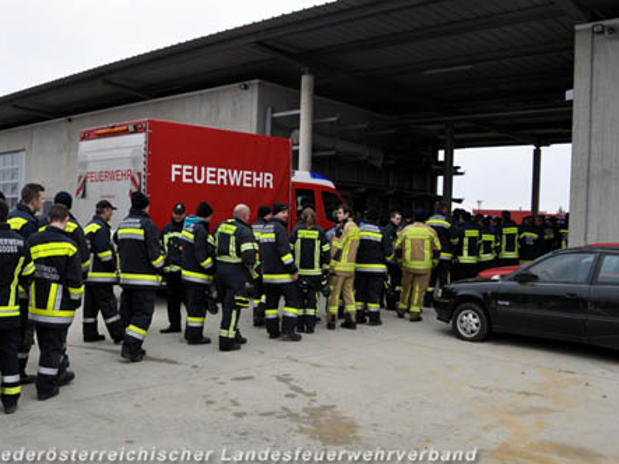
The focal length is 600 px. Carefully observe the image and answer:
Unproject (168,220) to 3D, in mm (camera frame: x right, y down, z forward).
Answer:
(-2404, -202, 10157)

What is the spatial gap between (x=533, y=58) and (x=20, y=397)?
15.4 meters

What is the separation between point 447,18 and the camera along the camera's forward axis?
1352cm

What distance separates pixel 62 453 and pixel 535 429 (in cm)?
363

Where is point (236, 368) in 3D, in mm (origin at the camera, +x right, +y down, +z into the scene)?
(-798, 1493, 6557)

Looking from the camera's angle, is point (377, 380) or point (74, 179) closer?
point (377, 380)

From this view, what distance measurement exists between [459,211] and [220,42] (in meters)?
7.72

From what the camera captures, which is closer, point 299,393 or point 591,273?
point 299,393

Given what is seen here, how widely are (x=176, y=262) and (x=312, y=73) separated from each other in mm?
10090

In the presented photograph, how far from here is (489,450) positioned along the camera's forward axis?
4.44 m

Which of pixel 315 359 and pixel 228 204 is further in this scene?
pixel 228 204

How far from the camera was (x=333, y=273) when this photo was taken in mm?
9195

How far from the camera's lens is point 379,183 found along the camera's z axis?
81.5ft

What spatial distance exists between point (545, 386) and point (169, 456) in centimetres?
405

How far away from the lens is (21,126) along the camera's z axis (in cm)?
2667

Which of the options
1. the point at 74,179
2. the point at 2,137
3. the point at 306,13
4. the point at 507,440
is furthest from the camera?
the point at 2,137

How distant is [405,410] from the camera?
209 inches

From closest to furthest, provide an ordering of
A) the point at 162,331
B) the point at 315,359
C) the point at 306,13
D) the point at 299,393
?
the point at 299,393 < the point at 315,359 < the point at 162,331 < the point at 306,13

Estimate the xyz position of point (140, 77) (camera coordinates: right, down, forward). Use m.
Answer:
(-5.32, -4.86, 18.79)

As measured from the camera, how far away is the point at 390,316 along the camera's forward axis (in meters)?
10.8

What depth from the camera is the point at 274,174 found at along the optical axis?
39.7 feet

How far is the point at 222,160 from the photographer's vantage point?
1106 cm

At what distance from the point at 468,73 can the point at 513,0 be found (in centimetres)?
572
